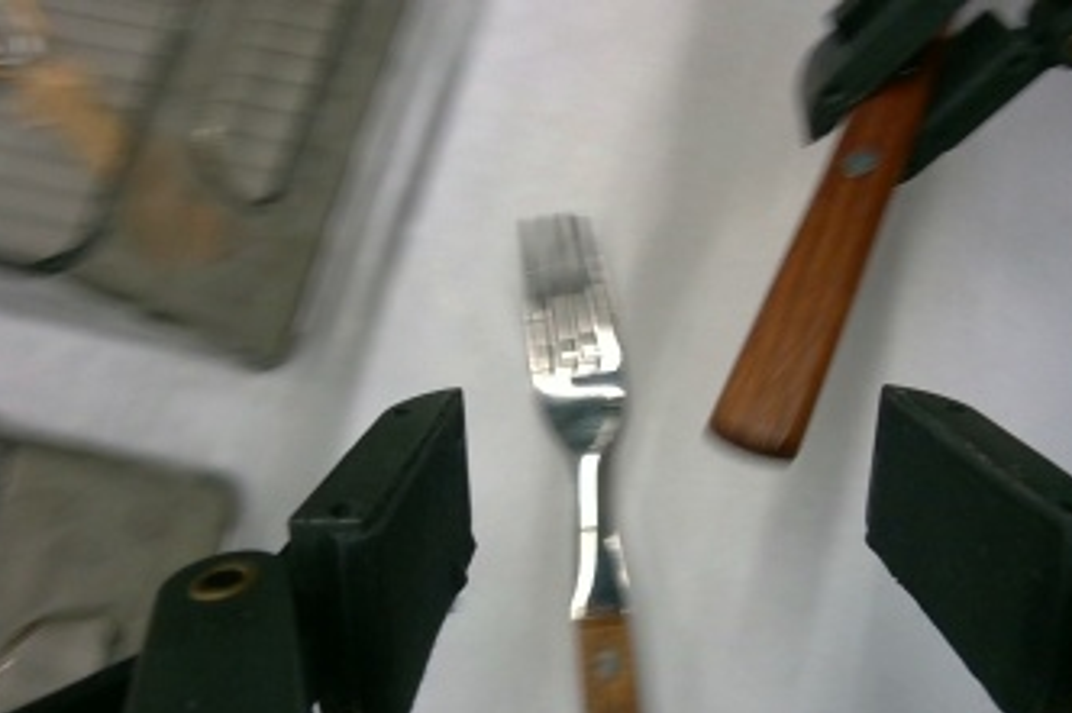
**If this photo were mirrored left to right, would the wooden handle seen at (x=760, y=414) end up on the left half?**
yes

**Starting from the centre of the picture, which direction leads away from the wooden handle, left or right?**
left

